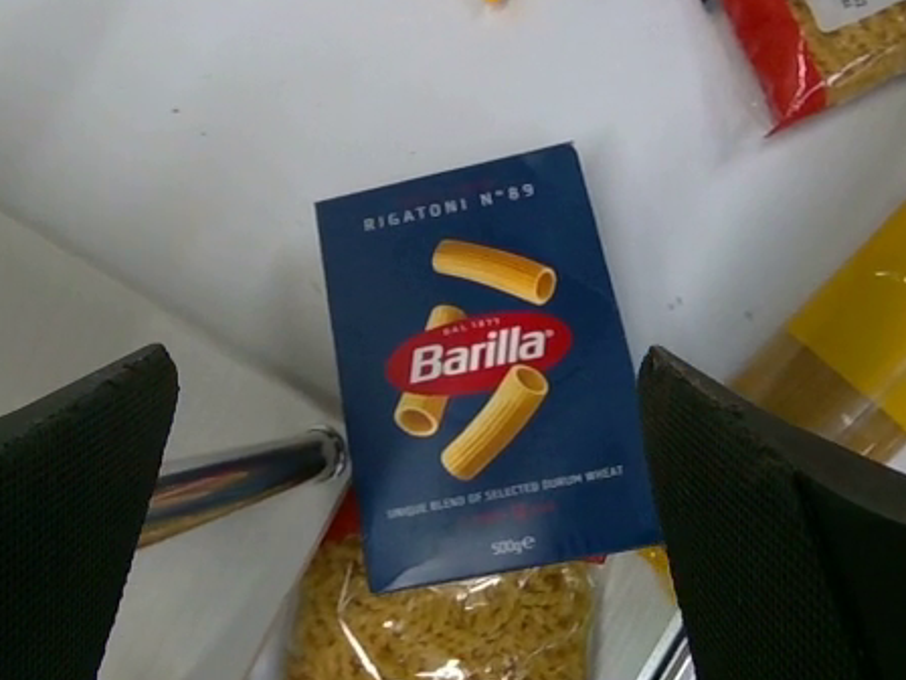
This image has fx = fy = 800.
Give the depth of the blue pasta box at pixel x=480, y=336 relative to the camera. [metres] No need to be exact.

roughly 0.38 m

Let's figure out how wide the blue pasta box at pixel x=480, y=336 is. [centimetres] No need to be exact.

roughly 14 cm

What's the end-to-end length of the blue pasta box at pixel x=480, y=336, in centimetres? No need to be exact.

roughly 19 cm

